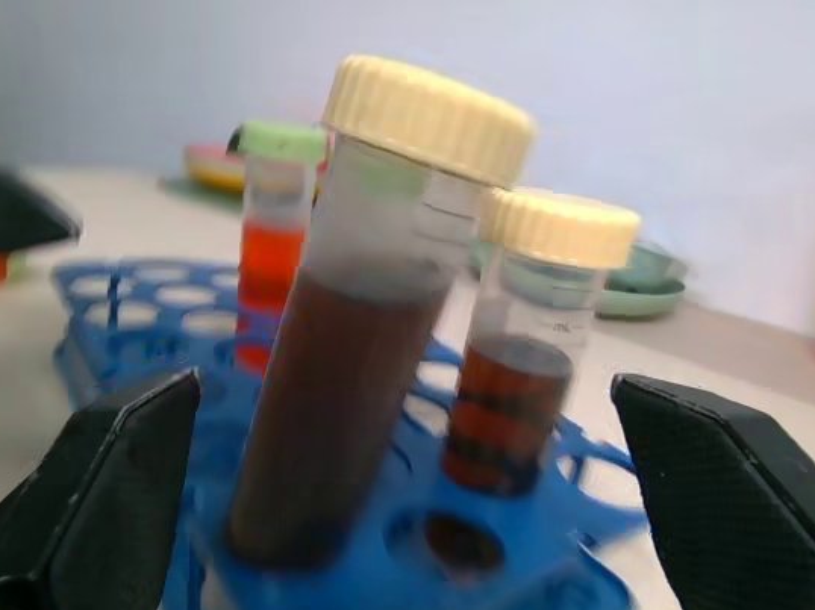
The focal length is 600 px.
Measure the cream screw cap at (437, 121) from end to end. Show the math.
Physical span: about 3.3 cm
Endpoints: (334, 83), (524, 153)
Apparent span = sqrt((524 - 334)^2 + (153 - 83)^2) = 202 px
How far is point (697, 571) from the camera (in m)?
0.076
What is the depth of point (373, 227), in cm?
9.7
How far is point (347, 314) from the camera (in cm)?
10.1
